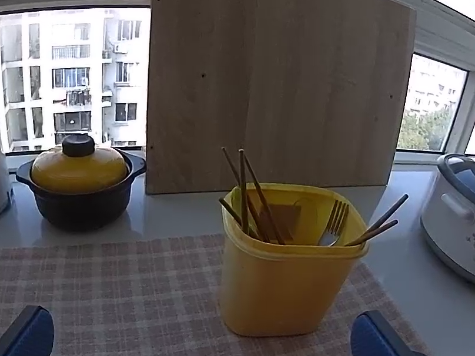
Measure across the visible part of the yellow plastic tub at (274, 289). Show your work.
Real span ~ 17.2 cm
Edges: (292, 335), (295, 185)
Span in pixels = sqrt((295 - 292)**2 + (335 - 185)**2) = 150 px
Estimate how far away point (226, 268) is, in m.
0.368
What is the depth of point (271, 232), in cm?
42.3
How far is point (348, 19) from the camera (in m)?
0.569
